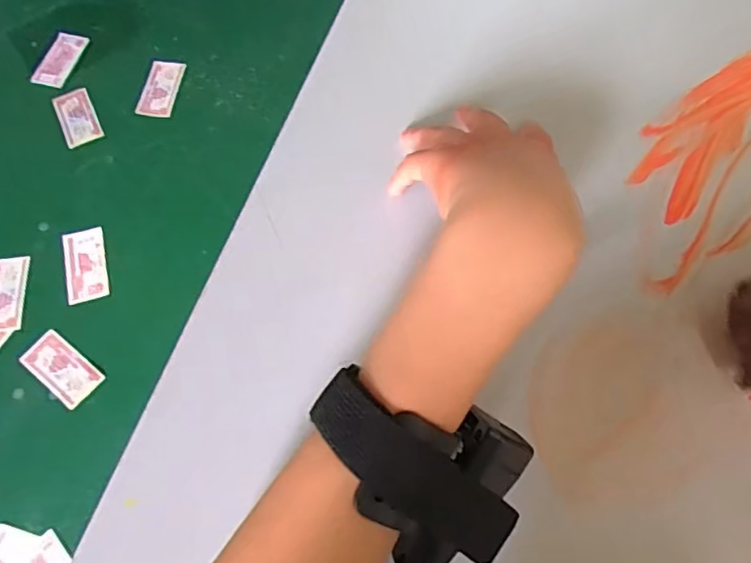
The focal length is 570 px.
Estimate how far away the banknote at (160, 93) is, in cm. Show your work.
Edges: (169, 61), (151, 117)
Physical size ≈ 12.7 cm
Apparent size = sqrt((169 - 151)^2 + (117 - 61)^2) = 59 px
Distance = focal length * physical size / apparent size = 570 * 12.7 / 59 = 122.7 cm
